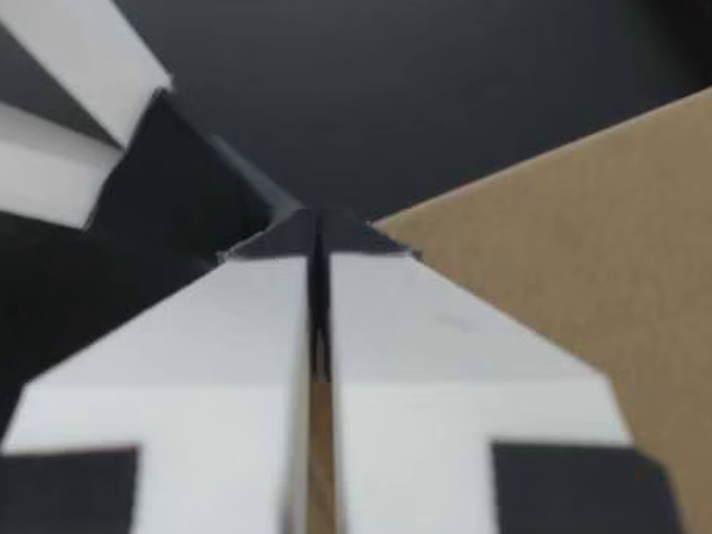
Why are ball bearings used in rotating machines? They reduce friction between moving parts while supporting the load.
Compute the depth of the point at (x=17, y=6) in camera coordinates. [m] About 0.129 m
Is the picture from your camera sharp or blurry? It is rather blurry, with soft edges and little fine detail.
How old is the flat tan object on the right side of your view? Can't tell from the photo.
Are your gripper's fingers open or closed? Closed, or very nearly so.
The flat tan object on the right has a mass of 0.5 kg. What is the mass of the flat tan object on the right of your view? The flat tan object has a mass of 0.5 kg.
